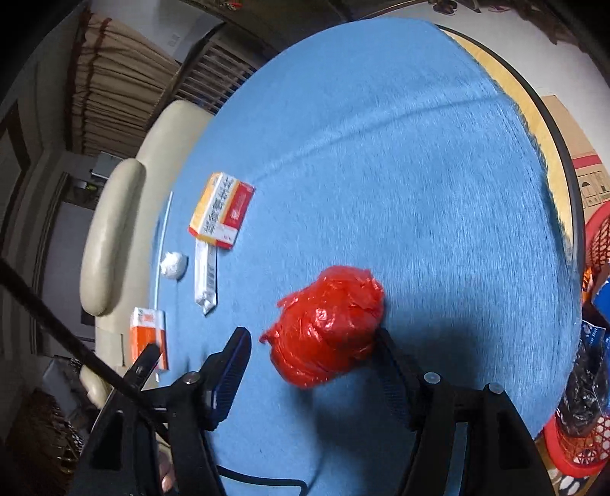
The camera sees point (392, 274) at a depth of 13.5 cm.
The distance from the camera to the red crumpled bag at (328, 324) comes out to 10.8 cm.
A string stretched from the red crumpled bag at (328, 324) to point (251, 199) would measure 20.5 cm.
